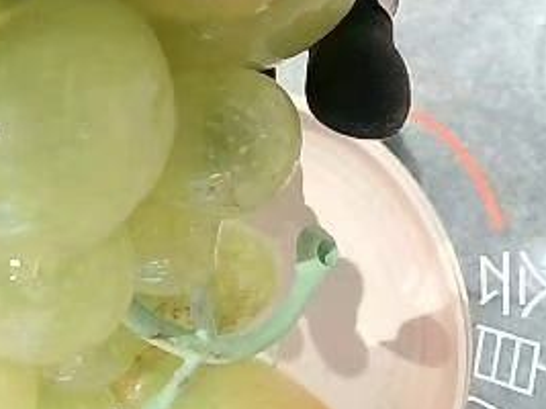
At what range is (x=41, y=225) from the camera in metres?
0.074

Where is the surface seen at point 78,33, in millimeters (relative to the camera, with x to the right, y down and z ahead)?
(-22, -20, 72)

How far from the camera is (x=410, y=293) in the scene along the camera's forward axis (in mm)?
258

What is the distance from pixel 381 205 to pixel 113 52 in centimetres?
19.4

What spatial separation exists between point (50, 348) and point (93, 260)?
0.014m

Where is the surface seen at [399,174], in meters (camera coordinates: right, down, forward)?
(0.047, -0.011, 0.253)

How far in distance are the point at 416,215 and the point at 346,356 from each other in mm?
63

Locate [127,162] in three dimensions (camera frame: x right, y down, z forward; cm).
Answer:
(-1.8, -0.5, 7.7)

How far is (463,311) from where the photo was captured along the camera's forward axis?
0.251 metres

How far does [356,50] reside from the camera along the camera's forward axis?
0.408ft

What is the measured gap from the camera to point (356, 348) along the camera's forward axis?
10.49 inches

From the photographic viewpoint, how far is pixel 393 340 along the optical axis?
0.863ft

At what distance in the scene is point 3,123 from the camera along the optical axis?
0.068m

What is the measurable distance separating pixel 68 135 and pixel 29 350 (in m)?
0.034

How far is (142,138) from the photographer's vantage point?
78mm

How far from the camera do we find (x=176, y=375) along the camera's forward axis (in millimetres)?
133
